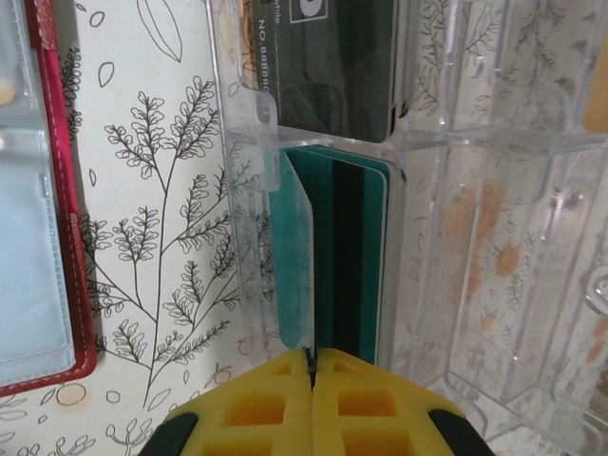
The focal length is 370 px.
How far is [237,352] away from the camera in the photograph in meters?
0.156

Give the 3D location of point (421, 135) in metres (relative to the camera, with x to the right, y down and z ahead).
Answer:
(0.050, -0.040, 0.160)

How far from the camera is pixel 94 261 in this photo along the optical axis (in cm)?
11.6

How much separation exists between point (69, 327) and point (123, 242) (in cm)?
2.9

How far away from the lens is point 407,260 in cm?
18.4

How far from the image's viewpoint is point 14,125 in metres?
0.089

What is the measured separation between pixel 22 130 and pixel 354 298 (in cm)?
9.7

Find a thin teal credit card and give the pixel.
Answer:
[296,256]

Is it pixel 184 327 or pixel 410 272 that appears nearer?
pixel 184 327

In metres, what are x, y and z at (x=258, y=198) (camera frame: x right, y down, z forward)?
(-0.016, -0.010, 0.123)

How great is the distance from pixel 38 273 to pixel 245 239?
64 mm

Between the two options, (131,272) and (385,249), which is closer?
(385,249)

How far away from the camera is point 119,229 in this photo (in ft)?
0.381

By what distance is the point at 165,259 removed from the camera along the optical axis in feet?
0.417

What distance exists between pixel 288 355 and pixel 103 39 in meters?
0.095

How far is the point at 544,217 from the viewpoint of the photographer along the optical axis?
0.231m

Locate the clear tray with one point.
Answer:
[427,237]

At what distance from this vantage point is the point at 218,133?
0.120m
